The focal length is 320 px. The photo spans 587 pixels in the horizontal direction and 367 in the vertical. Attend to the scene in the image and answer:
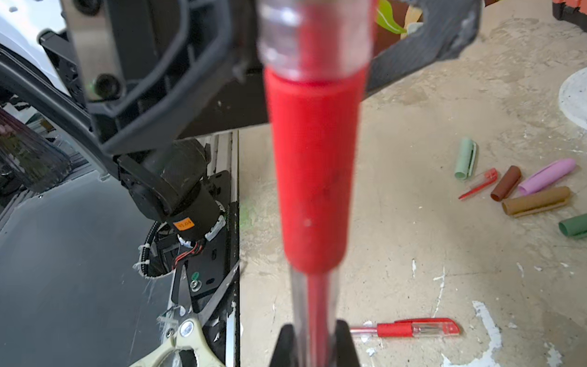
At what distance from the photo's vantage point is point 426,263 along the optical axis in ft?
1.001

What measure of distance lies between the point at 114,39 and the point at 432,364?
0.286 meters

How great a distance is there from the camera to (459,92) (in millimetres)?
438

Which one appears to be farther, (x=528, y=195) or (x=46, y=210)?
(x=46, y=210)

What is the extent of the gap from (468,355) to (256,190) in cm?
31.5

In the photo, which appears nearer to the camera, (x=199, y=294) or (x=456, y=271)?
(x=456, y=271)

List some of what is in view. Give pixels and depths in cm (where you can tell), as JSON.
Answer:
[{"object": "red pen", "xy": [312, 174]}, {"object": "pen caps", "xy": [535, 202], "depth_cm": 29.0}]

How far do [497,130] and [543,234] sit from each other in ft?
0.455

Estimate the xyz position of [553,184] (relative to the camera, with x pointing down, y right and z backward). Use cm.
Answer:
(0.0, 25.8, -30.4)

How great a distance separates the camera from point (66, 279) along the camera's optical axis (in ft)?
1.647

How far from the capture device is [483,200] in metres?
0.322

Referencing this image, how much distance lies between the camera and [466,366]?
24.4cm

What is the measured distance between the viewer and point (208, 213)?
0.413m

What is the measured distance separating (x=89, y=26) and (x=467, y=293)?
1.009 feet

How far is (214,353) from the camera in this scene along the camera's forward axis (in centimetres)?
33.4

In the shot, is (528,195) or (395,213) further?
(395,213)

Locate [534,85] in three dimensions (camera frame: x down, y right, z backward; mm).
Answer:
(-121, 315, -394)

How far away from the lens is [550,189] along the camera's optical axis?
29.0cm
